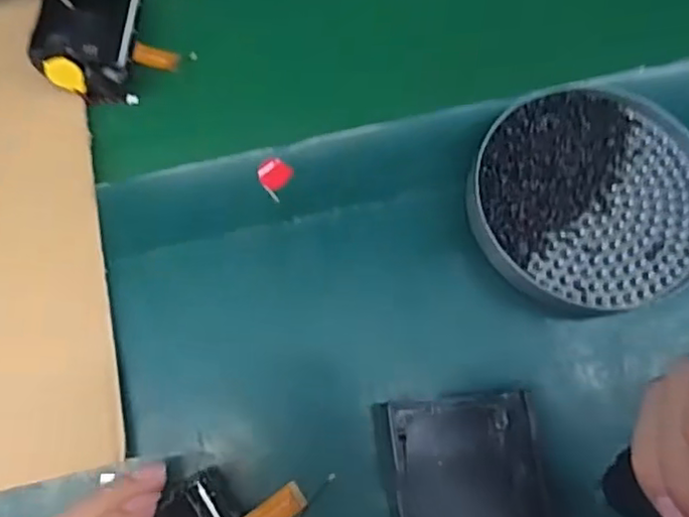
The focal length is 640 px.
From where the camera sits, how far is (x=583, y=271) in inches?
13.10

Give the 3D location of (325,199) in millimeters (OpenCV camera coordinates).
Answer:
(-12, -32, 341)

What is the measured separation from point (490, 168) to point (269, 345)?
14.2 cm

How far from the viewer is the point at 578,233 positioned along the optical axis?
337 mm

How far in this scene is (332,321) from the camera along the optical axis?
1.097ft

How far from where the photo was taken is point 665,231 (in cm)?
34.3

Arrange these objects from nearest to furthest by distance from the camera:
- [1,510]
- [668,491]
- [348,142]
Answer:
1. [668,491]
2. [1,510]
3. [348,142]

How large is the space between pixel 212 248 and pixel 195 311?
34 millimetres

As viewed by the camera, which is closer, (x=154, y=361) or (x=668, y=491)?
(x=668, y=491)

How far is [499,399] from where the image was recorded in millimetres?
303

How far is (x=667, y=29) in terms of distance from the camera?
41.6cm

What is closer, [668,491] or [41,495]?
[668,491]

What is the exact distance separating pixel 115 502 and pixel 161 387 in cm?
7.0

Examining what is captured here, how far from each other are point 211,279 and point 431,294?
0.113 m

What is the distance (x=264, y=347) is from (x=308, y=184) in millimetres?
88

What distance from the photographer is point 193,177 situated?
0.333 metres

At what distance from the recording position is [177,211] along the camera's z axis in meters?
0.328

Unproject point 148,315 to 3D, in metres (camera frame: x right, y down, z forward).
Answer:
(-0.101, 0.029, 0.320)

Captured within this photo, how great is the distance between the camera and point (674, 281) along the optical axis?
334 millimetres

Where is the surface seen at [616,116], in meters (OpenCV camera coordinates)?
(0.138, -0.075, 0.353)

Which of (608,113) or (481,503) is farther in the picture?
(608,113)

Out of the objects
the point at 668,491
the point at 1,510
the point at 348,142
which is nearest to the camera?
the point at 668,491

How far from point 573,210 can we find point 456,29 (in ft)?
0.555
